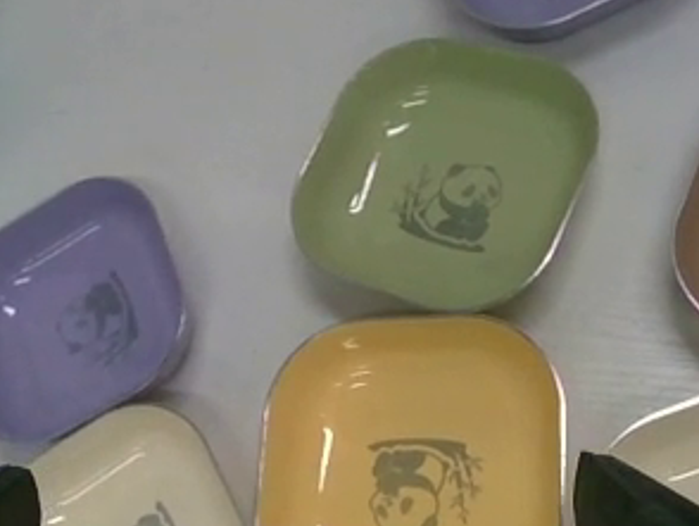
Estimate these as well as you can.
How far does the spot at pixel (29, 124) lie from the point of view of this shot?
63.3 cm
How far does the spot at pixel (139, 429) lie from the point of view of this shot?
51.0 cm
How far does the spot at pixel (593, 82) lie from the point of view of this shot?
51.0 cm
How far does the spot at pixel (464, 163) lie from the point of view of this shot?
51.4 cm
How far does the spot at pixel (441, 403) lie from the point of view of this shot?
45.9 cm
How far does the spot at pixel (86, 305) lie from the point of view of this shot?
55.5 cm
